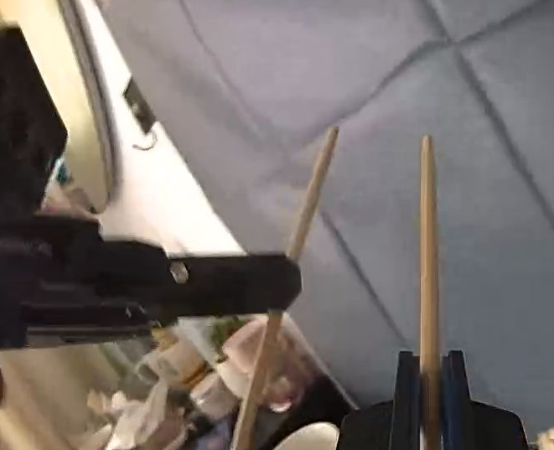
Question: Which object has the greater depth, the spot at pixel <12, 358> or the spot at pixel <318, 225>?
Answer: the spot at pixel <12, 358>

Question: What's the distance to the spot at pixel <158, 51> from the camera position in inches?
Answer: 19.0 in

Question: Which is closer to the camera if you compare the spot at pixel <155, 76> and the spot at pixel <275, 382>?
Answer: the spot at pixel <155, 76>

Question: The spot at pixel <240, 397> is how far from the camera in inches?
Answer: 26.5 in

